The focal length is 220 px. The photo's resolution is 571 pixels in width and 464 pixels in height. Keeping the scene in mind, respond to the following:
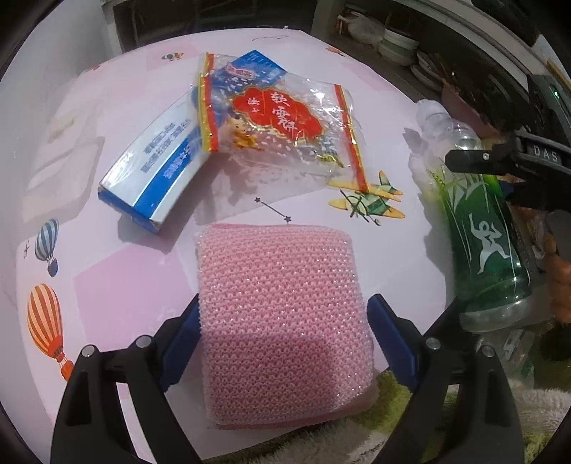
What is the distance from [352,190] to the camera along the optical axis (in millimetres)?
161

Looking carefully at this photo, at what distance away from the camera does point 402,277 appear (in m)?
0.139

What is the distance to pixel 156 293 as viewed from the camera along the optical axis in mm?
115

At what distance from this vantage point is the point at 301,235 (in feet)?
0.357

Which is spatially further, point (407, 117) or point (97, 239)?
point (407, 117)

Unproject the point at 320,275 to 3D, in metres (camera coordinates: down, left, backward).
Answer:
(0.016, -0.016, -0.101)

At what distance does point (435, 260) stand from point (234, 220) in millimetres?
158

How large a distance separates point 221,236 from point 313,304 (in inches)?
2.16

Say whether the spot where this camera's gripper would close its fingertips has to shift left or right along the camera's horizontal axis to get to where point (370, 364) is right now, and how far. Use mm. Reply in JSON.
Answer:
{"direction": "right", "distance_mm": 41}

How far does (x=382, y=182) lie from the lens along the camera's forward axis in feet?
0.556

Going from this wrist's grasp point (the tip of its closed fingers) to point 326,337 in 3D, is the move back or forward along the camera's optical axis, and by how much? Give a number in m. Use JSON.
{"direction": "back", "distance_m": 0.042}

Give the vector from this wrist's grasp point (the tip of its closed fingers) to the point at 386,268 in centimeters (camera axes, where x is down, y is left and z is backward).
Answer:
(-1.6, -7.0, -1.0)

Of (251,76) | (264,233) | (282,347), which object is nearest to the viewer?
(282,347)

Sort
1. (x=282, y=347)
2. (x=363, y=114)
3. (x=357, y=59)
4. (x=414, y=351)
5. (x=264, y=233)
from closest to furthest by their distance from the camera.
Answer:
1. (x=414, y=351)
2. (x=282, y=347)
3. (x=264, y=233)
4. (x=363, y=114)
5. (x=357, y=59)

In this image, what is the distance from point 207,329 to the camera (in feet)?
0.281

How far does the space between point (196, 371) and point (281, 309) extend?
67 mm

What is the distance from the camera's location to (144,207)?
9.8 centimetres

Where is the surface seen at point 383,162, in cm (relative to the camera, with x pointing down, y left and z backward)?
(-7.3, -9.0, -18.0)

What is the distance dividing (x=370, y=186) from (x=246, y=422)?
0.178m

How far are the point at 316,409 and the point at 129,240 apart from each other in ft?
0.498

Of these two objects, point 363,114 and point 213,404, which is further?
point 363,114

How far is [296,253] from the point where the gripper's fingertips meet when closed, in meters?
0.040

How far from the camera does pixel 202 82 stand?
0.370 ft

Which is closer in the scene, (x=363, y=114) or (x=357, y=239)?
(x=357, y=239)

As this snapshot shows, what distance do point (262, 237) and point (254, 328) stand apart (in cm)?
4.3

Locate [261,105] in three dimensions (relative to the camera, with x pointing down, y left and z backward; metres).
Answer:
(-0.103, 0.018, -0.144)

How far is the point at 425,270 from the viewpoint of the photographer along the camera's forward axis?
14.4 centimetres
